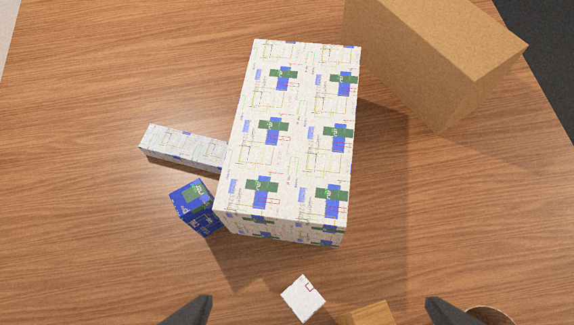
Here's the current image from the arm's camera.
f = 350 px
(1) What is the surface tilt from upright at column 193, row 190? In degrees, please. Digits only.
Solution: 90
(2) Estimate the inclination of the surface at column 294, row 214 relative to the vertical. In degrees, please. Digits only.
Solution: 90
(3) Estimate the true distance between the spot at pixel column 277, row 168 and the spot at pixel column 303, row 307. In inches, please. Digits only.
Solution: 6.1
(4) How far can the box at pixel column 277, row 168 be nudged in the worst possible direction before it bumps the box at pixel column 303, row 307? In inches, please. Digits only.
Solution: 2.0
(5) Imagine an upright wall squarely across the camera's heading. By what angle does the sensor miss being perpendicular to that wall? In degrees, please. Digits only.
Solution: 25
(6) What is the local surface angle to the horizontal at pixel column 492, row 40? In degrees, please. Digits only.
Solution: 0
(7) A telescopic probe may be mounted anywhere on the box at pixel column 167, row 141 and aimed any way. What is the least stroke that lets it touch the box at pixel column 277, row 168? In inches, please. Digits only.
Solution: 0.4
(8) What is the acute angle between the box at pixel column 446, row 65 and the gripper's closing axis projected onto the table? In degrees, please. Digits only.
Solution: 55
